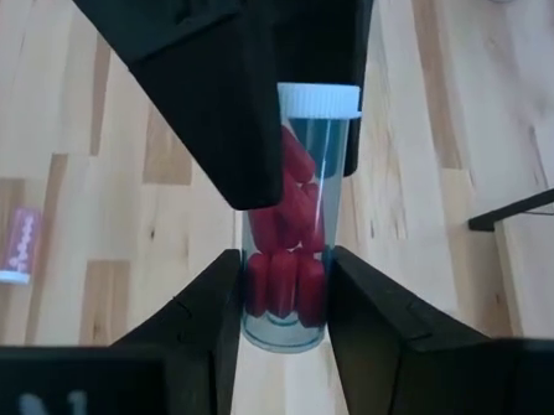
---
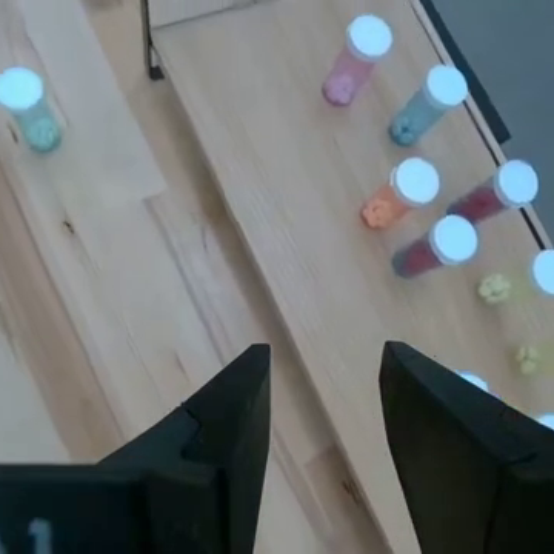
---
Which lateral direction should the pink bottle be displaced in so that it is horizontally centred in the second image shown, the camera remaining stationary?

left

